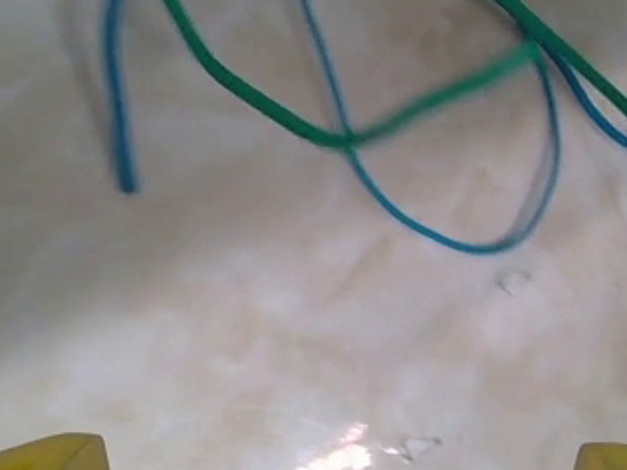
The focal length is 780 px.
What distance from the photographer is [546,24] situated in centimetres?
22.3

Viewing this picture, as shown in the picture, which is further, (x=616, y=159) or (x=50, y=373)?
(x=616, y=159)

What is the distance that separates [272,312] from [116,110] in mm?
55

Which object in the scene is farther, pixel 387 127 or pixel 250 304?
pixel 387 127

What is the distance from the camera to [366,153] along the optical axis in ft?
0.62

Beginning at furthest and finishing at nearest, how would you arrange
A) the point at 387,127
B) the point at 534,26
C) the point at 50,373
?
1. the point at 534,26
2. the point at 387,127
3. the point at 50,373

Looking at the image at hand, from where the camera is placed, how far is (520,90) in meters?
0.22

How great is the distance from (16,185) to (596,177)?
16.3 cm

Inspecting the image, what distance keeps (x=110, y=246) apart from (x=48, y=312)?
17 mm

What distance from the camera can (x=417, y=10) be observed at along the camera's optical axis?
0.20 m

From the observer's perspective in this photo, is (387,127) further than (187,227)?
Yes

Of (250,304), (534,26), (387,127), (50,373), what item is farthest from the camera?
(534,26)

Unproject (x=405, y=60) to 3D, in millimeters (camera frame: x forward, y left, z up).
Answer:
(196, -23, 44)

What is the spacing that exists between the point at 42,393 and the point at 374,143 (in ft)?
0.31

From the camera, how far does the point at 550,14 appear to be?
22.4cm

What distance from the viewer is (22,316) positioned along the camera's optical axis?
148 millimetres

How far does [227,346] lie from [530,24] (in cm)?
12.7

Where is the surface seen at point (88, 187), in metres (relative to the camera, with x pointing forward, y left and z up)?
(0.155, 0.044, 0.010)

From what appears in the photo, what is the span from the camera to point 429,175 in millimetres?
198

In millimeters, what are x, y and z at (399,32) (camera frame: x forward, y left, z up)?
(196, -22, 51)

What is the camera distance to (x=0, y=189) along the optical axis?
0.483 ft

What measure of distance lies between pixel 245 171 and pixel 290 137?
1.4 centimetres

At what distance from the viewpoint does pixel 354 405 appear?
184mm
